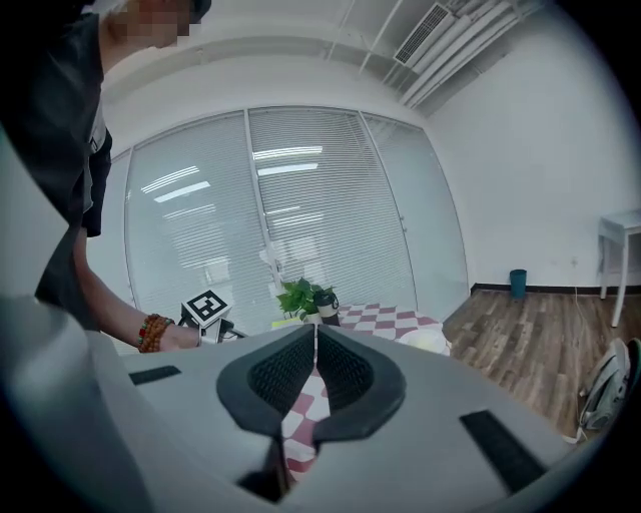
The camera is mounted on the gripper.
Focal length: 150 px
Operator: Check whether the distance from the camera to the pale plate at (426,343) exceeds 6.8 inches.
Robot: yes
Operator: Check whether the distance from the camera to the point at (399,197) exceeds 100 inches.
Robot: no
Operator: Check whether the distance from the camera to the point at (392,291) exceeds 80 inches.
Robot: no
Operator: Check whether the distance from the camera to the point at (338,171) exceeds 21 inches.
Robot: yes
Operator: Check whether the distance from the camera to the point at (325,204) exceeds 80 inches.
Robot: no
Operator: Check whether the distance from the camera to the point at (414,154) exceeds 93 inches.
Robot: no
